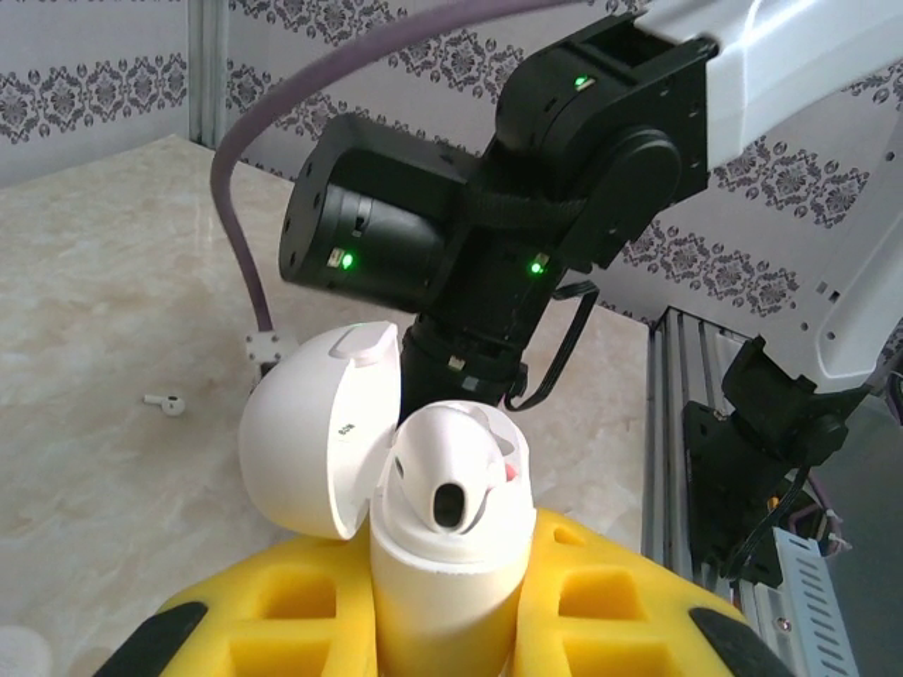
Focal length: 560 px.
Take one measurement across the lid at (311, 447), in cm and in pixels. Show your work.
Real size ~ 3.0 cm
Endpoints: (289, 528), (345, 327)
Size in pixels = sqrt((345 - 289)**2 + (528 - 327)**2) = 209 px
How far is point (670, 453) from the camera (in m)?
0.527
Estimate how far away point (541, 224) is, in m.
0.215
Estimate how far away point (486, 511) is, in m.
0.065
